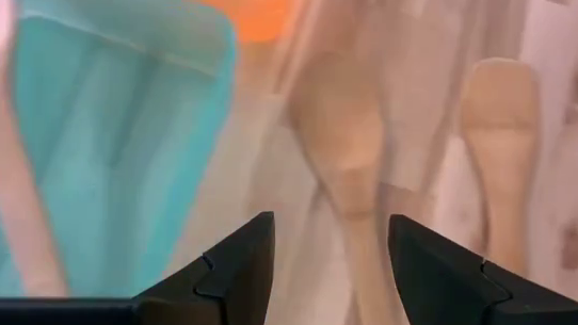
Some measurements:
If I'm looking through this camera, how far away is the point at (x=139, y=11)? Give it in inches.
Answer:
~9.8 in.
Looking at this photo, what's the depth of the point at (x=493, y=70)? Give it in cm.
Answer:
~26.8 cm.
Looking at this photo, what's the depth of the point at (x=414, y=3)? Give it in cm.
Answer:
~28.0 cm.
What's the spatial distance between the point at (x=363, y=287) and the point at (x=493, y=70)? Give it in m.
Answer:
~0.197 m.
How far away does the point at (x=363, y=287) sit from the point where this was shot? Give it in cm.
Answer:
~22.3 cm.
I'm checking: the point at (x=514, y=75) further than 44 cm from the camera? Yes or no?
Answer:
No.
